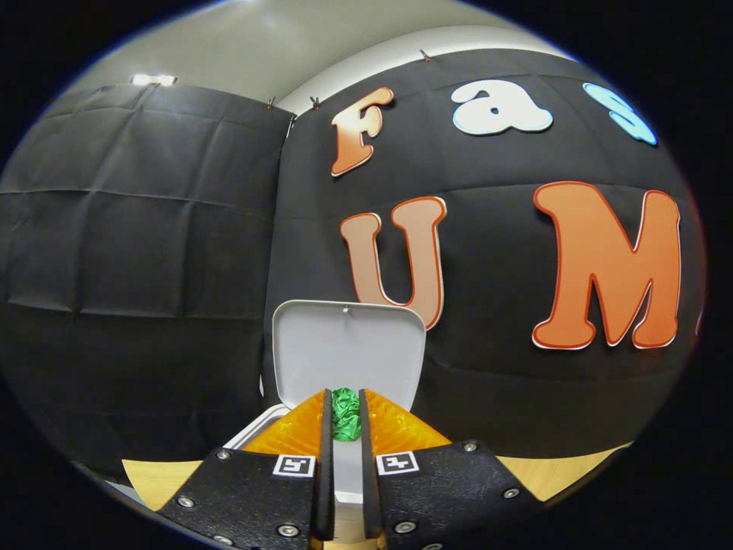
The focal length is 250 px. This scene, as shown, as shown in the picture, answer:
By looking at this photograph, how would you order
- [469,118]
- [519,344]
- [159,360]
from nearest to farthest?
1. [519,344]
2. [469,118]
3. [159,360]

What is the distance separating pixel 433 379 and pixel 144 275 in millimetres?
796

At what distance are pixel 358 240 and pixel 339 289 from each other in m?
0.167

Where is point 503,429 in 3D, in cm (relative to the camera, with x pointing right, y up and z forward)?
(31.1, -36.5, 35.9)

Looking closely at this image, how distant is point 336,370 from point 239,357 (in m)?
0.538

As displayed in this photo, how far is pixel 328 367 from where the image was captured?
0.296m

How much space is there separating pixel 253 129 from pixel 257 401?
3.921ft

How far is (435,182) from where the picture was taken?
0.475 metres

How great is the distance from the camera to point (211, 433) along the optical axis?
524mm

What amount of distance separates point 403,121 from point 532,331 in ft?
2.051

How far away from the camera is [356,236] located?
62.7 cm

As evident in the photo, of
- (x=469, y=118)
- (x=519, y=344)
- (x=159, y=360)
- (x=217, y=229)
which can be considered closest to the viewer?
(x=519, y=344)

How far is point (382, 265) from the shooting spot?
57.4 centimetres

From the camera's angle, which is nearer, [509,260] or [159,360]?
[509,260]

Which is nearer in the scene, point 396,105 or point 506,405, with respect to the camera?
point 506,405

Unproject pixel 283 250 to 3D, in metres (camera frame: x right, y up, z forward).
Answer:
(-0.275, 0.093, 0.775)

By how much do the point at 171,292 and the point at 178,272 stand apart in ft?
0.225

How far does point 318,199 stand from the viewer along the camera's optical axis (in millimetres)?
746

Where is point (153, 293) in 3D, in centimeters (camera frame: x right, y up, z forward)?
(-57.6, -5.4, 47.2)

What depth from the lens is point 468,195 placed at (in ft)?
1.397

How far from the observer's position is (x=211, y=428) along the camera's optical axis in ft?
1.737

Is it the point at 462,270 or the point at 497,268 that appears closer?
the point at 497,268

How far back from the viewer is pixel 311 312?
0.992 ft
